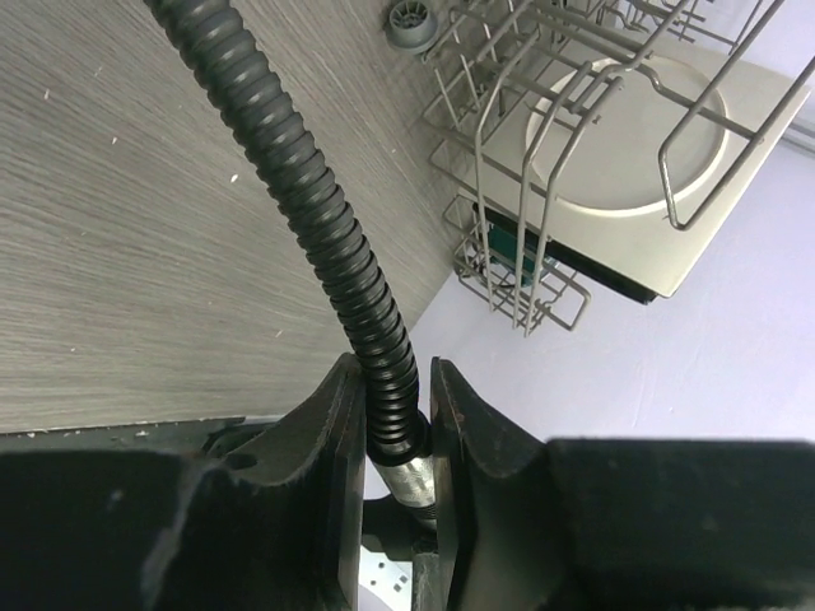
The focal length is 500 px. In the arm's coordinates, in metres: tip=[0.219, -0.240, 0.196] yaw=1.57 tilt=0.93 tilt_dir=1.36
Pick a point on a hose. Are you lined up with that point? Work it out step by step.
Hose: at (296, 172)
Spot straight below the gripper: (48, 120)
Offset right in the image: about -0.001 m
Offset up in the image: about 0.066 m, ignoring height (the point only appears below the landing spot because of the viewpoint)
Image right, in the arm's axes = (cos(yaw), sin(yaw)) = (cos(1.57), sin(1.57)) = (0.001, 1.000)
Image up, in the arm's axes = (-sin(yaw), cos(yaw)) = (-1.000, 0.001)
Move = offset right * image right + offset up * image up = -0.001 * (0.001, 1.000) + 0.066 * (-1.000, 0.001) = (-0.066, -0.001) m
Goal = tip + move = (0.219, -0.240) + (-0.066, -0.001) = (0.153, -0.241) m
Length of the move = sqrt((-0.066)^2 + (-0.001)^2) = 0.066 m
Lined up (within 0.02 m)? 0.066 >= 0.02, so no
